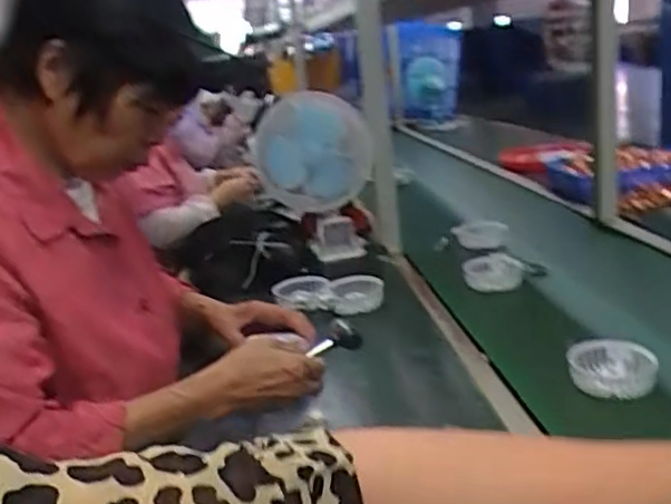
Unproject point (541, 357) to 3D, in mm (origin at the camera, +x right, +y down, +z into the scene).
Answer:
(315, 161, 1043)

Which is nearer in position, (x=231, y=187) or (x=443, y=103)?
(x=231, y=187)

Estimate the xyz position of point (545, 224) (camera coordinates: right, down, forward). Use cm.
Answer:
(42.6, -5.5, 138.2)

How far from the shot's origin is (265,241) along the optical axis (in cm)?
115.7

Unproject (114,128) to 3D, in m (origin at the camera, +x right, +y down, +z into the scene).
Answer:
(-0.232, -0.129, 0.714)

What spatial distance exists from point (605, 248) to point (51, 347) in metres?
0.949

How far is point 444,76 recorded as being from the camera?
7.909 feet

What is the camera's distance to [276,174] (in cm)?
130.4

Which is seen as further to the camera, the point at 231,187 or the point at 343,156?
the point at 231,187

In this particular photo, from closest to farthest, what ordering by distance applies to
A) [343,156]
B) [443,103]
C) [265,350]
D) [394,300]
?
[265,350] → [394,300] → [343,156] → [443,103]

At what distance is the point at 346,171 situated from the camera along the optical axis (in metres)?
1.197

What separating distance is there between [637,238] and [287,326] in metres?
0.722

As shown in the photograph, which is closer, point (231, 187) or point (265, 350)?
point (265, 350)

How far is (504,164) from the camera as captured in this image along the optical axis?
6.110ft

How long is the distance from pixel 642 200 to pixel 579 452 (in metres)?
1.141

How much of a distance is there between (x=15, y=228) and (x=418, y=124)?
2.123 meters

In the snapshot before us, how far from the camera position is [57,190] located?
0.736 m

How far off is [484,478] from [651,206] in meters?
1.167

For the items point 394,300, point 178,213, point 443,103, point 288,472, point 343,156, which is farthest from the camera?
point 443,103

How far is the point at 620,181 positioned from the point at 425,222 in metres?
0.422

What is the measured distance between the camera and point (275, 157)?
1.305 metres

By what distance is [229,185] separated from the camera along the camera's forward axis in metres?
1.791

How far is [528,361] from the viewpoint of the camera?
41.79 inches
